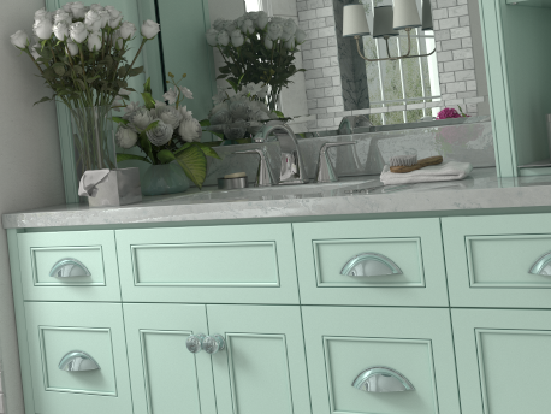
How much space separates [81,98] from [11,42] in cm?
31

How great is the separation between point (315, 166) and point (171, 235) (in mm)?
719

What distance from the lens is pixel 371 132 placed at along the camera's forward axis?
3.38 metres

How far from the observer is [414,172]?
286 cm

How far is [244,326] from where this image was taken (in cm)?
286

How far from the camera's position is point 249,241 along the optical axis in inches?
111

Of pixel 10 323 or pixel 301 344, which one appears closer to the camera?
pixel 301 344

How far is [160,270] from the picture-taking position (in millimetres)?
2998

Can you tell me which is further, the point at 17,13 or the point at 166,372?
the point at 17,13

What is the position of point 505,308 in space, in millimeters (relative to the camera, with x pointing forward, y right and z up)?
(2480, 517, -226)

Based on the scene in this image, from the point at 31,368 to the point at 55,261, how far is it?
0.36 m

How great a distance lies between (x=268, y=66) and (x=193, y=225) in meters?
0.82

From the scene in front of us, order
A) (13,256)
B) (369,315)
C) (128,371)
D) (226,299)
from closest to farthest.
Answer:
(369,315) < (226,299) < (128,371) < (13,256)

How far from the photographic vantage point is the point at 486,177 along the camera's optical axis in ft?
9.16

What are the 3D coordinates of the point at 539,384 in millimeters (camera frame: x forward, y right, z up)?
(2457, 582, -390)

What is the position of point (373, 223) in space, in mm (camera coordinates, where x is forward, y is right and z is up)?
(2618, 236, -38)

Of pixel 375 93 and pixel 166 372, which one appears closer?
pixel 166 372

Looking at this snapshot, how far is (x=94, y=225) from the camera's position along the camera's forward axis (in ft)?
10.4

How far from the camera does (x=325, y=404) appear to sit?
2.75 meters

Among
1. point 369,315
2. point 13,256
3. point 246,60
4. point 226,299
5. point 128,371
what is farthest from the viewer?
point 246,60

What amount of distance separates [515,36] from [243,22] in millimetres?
1119

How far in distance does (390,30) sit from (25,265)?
1343 mm

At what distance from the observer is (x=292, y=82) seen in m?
3.52
